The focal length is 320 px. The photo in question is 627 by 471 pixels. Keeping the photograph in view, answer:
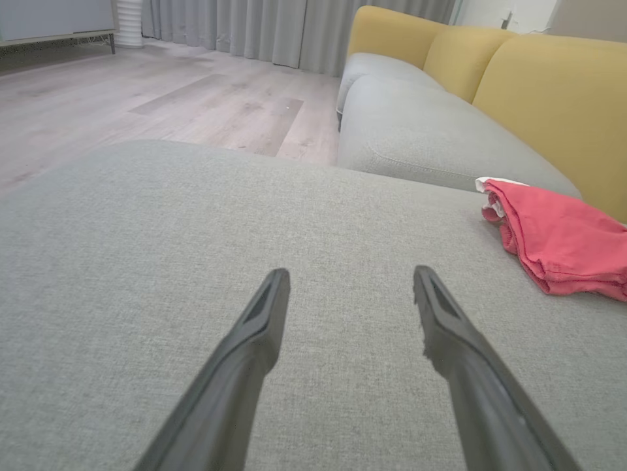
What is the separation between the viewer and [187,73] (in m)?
2.474

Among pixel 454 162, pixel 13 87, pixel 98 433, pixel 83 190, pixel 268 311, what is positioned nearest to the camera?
pixel 268 311

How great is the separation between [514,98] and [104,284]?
1411 millimetres

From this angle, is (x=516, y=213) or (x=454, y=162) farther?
(x=454, y=162)

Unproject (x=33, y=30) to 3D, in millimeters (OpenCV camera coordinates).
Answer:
(-1579, -1158, 1913)

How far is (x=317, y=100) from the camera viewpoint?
2455 millimetres

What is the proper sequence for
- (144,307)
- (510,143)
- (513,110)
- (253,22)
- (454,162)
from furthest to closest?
(253,22)
(513,110)
(510,143)
(454,162)
(144,307)

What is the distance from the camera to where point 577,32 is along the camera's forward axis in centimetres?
128.5

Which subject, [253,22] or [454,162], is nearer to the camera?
[454,162]

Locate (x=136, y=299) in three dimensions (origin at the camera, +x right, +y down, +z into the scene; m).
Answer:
(-0.118, 0.043, 0.223)

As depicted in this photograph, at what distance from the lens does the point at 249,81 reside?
261.3cm

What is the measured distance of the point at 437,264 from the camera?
0.283 metres

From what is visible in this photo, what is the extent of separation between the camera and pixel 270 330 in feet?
0.273

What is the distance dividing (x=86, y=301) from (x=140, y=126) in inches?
58.75

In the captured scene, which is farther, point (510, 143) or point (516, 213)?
point (510, 143)

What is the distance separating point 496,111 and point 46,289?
4.966ft

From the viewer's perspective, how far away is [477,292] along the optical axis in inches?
10.15

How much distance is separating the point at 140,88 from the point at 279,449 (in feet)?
7.384

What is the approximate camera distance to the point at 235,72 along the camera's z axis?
2.807 m

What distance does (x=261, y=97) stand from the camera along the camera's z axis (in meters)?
2.232

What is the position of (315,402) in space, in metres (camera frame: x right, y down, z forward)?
(0.001, 0.096, 0.179)

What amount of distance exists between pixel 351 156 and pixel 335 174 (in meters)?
0.352

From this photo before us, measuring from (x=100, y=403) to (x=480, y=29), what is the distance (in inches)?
88.17
